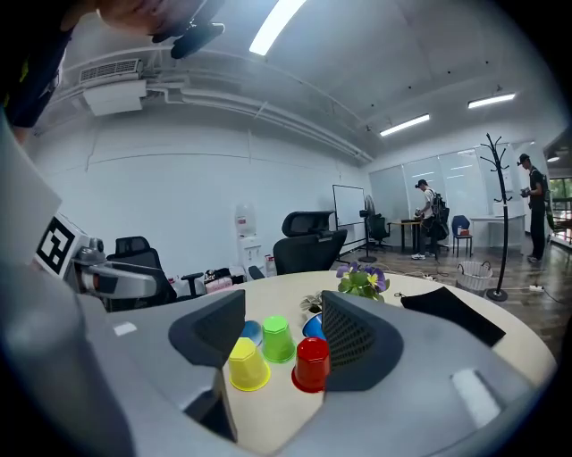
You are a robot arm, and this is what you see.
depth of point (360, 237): 3.59 meters
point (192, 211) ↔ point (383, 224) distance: 4.51 meters
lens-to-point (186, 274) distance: 1.47 meters
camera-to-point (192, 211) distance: 1.59 meters
